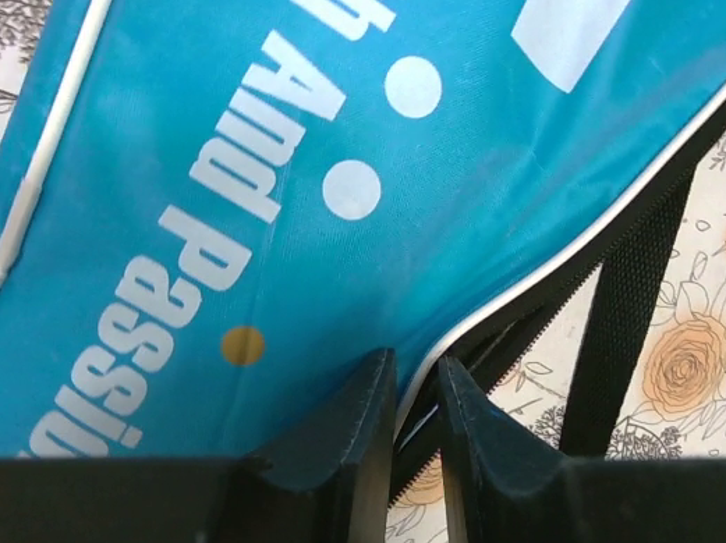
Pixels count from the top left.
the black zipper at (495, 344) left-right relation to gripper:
right
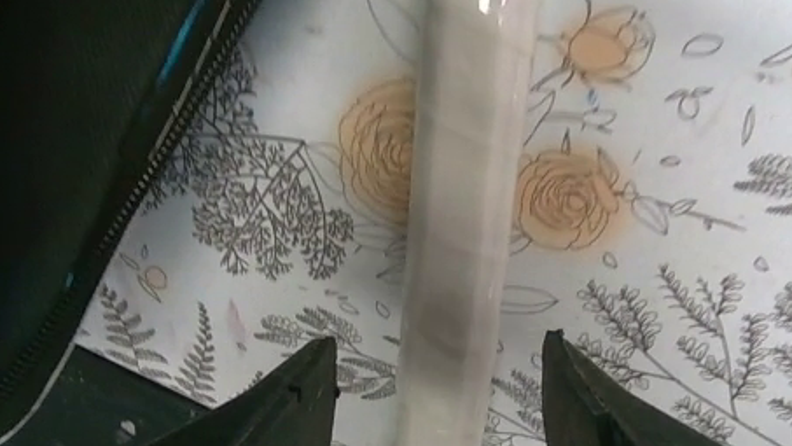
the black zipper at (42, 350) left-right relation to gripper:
left
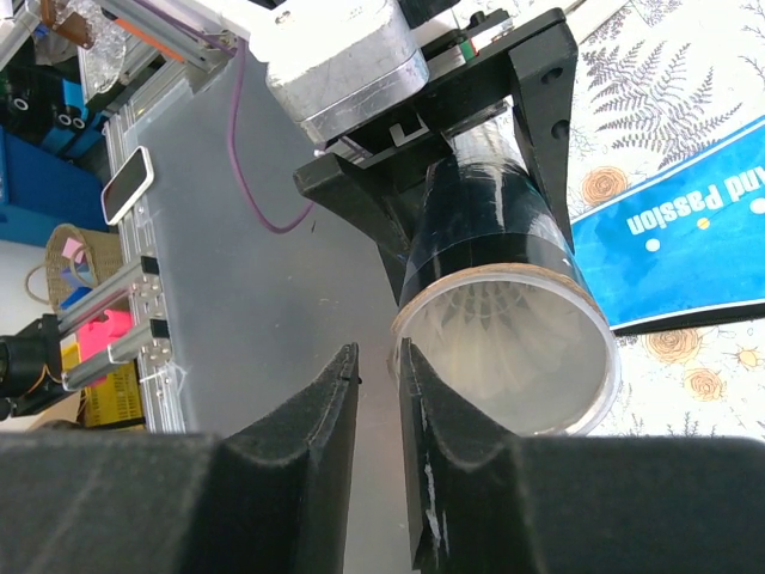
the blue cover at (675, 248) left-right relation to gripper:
right
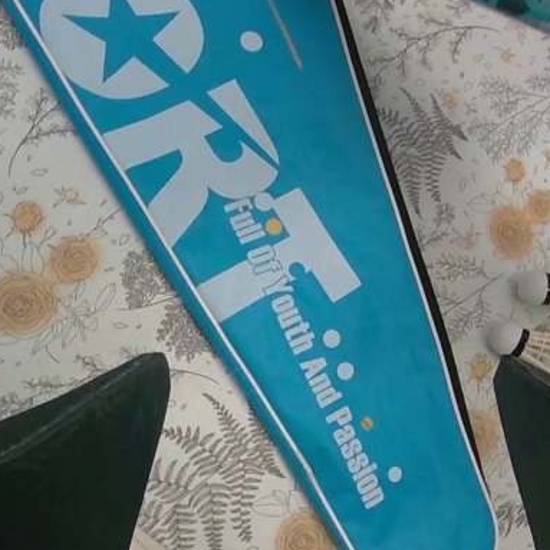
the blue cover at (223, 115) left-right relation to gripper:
left
